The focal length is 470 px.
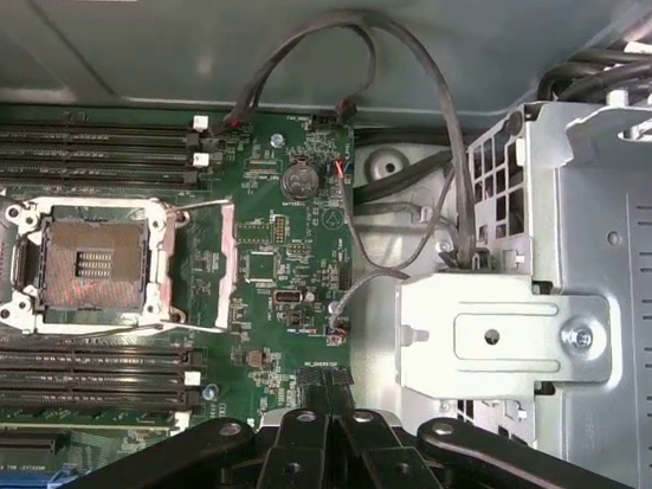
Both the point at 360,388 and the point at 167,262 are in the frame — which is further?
the point at 360,388

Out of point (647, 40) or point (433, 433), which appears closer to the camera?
point (433, 433)

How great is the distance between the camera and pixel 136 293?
0.251 meters

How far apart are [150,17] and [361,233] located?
0.162 m

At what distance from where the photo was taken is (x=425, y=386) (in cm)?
18.4

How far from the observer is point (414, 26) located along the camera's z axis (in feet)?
0.613

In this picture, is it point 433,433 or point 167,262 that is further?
point 167,262

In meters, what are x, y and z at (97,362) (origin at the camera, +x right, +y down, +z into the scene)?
(-0.124, 0.064, 0.246)

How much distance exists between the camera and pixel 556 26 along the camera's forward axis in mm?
187

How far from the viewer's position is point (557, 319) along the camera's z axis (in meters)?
0.190

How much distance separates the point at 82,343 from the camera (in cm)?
24.8

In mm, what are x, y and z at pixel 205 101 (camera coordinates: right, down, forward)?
(-68, -81, 260)

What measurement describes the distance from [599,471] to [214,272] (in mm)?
199

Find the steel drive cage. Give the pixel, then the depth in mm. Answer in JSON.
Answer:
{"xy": [591, 304], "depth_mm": 193}

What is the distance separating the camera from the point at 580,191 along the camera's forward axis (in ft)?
0.650

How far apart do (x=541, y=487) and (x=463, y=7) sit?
160 millimetres

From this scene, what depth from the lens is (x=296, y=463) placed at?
0.085m
